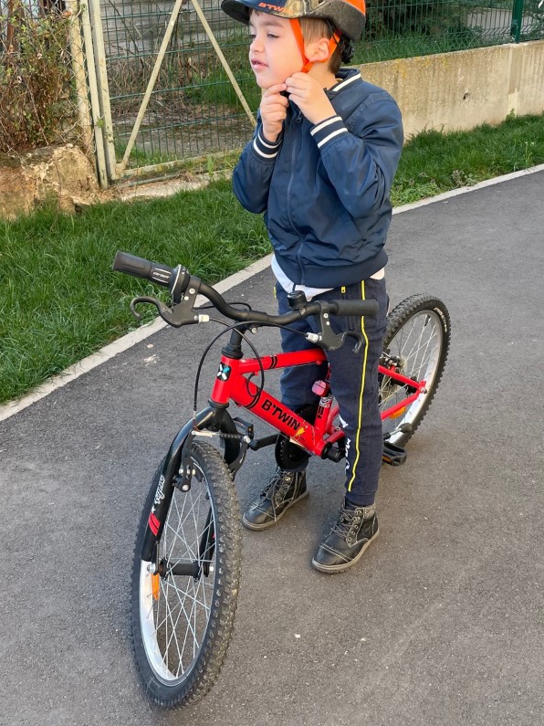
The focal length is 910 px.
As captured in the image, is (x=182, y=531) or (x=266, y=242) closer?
(x=182, y=531)

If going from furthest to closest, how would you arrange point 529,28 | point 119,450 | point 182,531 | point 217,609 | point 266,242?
point 529,28 > point 266,242 > point 119,450 > point 182,531 > point 217,609

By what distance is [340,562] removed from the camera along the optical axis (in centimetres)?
313

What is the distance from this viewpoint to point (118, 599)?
306 cm

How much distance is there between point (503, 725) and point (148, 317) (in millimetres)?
2952

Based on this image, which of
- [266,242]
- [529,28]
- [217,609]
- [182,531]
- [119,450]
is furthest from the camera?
[529,28]

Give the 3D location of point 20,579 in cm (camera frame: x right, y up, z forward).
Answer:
(-85, -73, 316)

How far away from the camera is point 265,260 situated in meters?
5.76

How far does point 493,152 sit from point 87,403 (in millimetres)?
5024

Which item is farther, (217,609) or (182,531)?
(182,531)

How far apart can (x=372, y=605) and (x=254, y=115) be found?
17.0 feet

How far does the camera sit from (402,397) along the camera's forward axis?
146 inches

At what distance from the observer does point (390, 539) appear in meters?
3.29

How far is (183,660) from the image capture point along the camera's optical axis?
277cm

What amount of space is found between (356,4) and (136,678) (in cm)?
202

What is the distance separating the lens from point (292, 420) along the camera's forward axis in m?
3.00

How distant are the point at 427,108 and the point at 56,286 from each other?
453cm

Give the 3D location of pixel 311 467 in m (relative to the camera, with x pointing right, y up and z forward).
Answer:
(0.16, -0.43, 3.79)

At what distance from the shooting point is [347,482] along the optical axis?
127 inches

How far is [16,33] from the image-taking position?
581cm

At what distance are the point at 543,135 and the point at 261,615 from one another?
22.4 feet

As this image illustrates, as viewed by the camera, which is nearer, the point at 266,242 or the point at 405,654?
the point at 405,654

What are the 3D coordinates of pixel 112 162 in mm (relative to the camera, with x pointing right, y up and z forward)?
(-1157, 1460, 6589)
